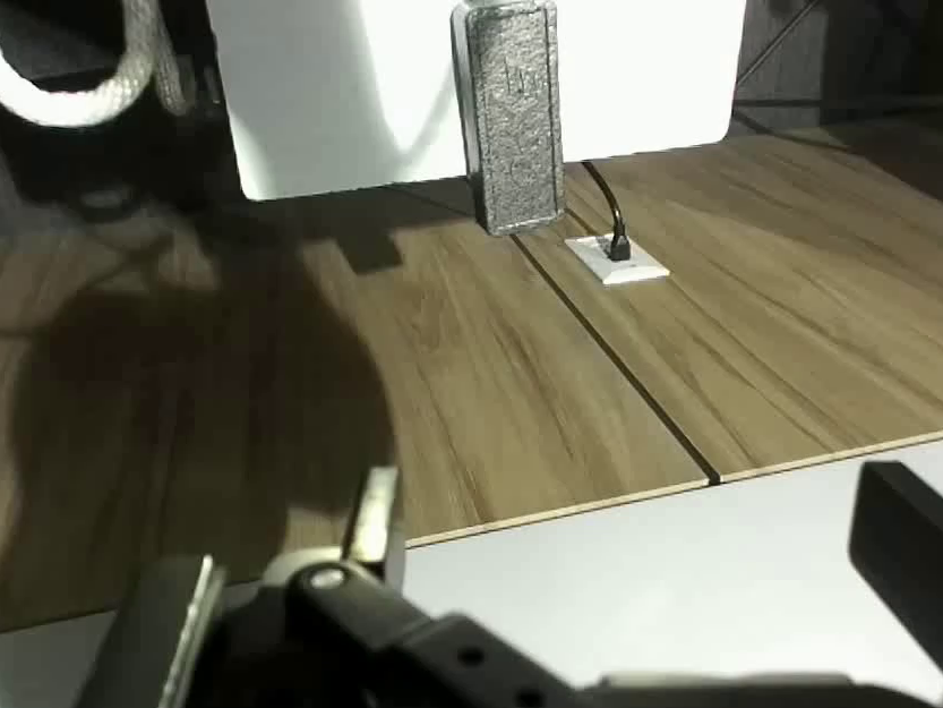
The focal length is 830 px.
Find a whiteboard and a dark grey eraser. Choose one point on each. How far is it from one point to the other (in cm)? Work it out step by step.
Whiteboard: at (335, 66), depth ≈ 43.9 cm
Dark grey eraser: at (507, 54), depth ≈ 45.2 cm
Difference in the image plane ≈ 9.2 cm
Depth difference = 45.2 - 43.9 = 1.3 cm
Total distance = sqrt(difference in the image plane^2 + depth difference^2) = sqrt(9.2^2 + 1.3^2) = 9.3 cm
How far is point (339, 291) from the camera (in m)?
1.004
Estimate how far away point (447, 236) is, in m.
1.150
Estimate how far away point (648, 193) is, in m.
1.269
